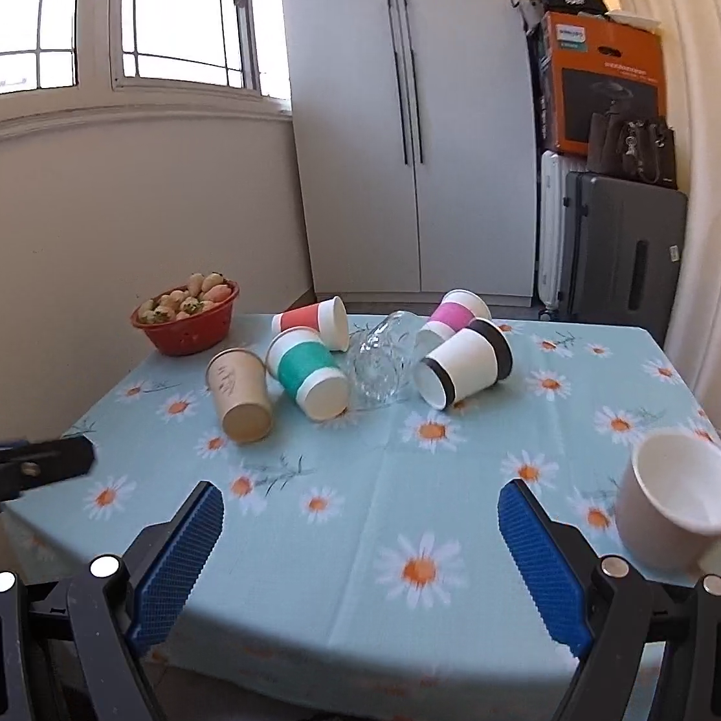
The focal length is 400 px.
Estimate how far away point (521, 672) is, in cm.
17.9
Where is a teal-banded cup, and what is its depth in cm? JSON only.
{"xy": [299, 360], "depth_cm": 41.1}
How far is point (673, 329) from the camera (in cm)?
99.2
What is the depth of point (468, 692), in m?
0.196
